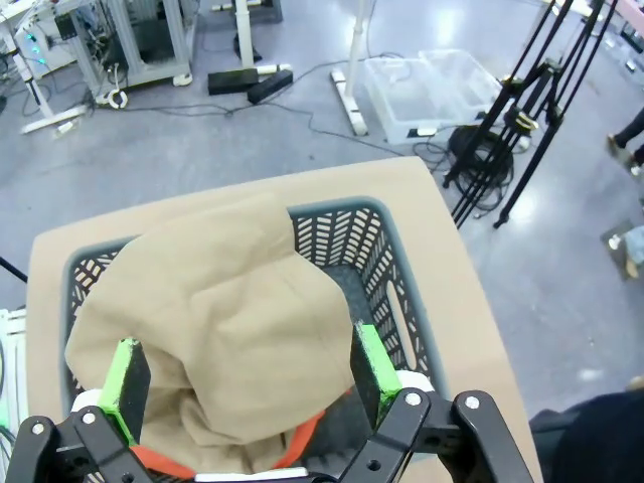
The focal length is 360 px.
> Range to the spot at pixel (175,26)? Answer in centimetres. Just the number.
144.5
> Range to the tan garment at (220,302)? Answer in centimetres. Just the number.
23.4
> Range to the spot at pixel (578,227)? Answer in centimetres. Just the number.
150.9
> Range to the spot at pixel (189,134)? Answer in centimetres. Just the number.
161.5
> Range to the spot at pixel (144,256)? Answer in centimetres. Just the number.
22.9
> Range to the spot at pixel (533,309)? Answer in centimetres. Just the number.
131.2
